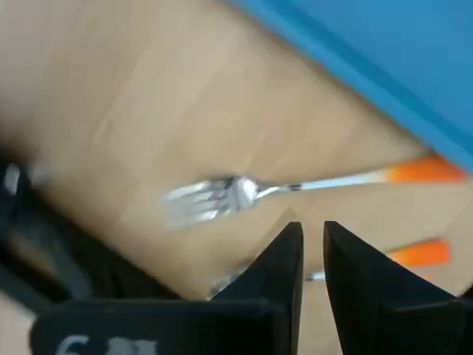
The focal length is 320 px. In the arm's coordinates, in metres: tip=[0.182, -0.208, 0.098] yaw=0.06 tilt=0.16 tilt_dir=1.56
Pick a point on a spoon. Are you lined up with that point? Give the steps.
Spoon: pixel (421, 253)
Spot straight below the gripper: (290, 175)
Offset right in the picture: about 0.097 m
Offset up in the picture: about -0.060 m
Picture right, in the arm's axes = (cos(yaw), sin(yaw)) = (cos(0.06), sin(0.06)) = (0.998, 0.060)
Picture up, in the arm's axes = (-sin(yaw), cos(yaw)) = (-0.060, 0.998)
Move = offset right * picture right + offset up * picture up = 0.097 * (0.998, 0.060) + (-0.060) * (-0.060, 0.998) = (0.100, -0.054) m
Target = tip + move = (0.182, -0.208) + (0.100, -0.054) = (0.282, -0.262) m
Distance to move = sqrt(0.100^2 + (-0.054)^2) = 0.114 m
Lined up (within 0.02 m)? 0.114 >= 0.02, so no
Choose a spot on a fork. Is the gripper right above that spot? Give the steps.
Fork: pixel (254, 187)
Spot straight below the gripper: (290, 175)
Offset right in the picture: about -0.027 m
Offset up in the picture: about -0.009 m
Picture right, in the arm's axes = (cos(yaw), sin(yaw)) = (cos(0.06), sin(0.06)) = (0.998, 0.060)
Picture up, in the arm's axes = (-sin(yaw), cos(yaw)) = (-0.060, 0.998)
Move = offset right * picture right + offset up * picture up = -0.027 * (0.998, 0.060) + (-0.009) * (-0.060, 0.998) = (-0.026, -0.011) m
Target = tip + move = (0.182, -0.208) + (-0.026, -0.011) = (0.156, -0.219) m
Distance to move = sqrt((-0.026)^2 + (-0.011)^2) = 0.028 m
Lined up (within 0.02 m)? 0.028 >= 0.02, so no
